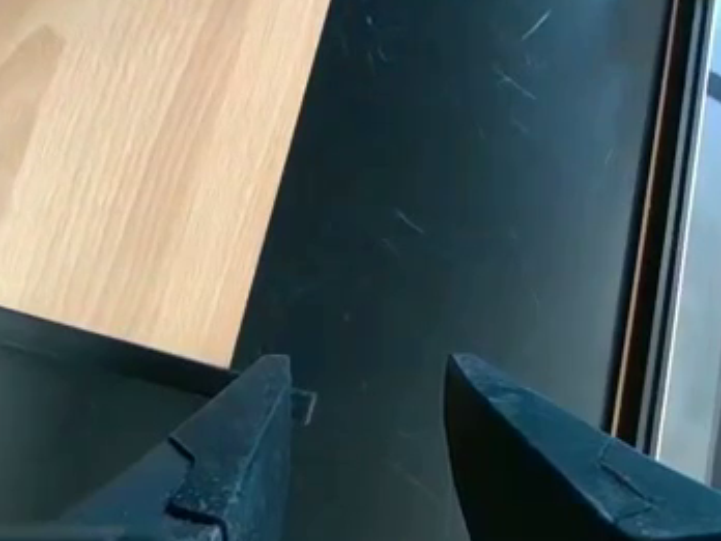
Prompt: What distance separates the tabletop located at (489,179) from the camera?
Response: 47.4 cm.

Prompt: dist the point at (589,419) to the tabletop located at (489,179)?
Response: 18.3 cm.

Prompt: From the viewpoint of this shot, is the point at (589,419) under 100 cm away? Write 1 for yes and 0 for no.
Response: 1

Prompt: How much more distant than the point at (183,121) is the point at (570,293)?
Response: 14.0 cm.

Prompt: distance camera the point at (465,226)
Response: 46.0 cm.

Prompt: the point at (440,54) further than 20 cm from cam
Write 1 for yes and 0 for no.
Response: 1

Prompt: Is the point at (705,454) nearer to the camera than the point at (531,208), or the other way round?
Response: The point at (531,208).

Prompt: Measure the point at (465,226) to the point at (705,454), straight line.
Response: 160.9 cm.

